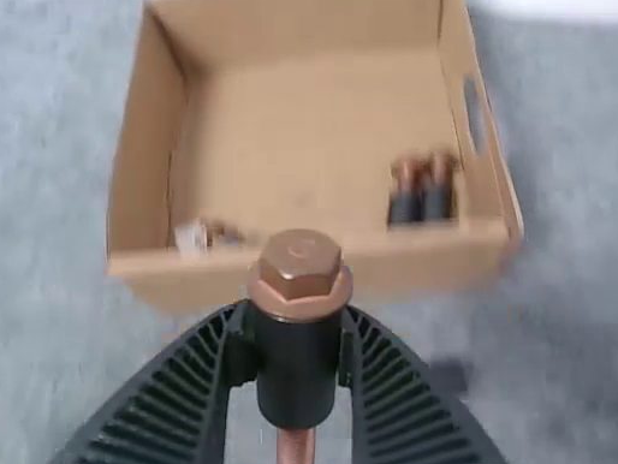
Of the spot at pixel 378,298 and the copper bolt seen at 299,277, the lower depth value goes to the copper bolt seen at 299,277.
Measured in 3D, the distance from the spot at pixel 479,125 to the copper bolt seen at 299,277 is twenty-three centimetres.
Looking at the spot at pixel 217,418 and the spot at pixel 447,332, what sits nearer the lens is the spot at pixel 217,418.
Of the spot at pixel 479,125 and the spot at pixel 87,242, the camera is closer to the spot at pixel 479,125.
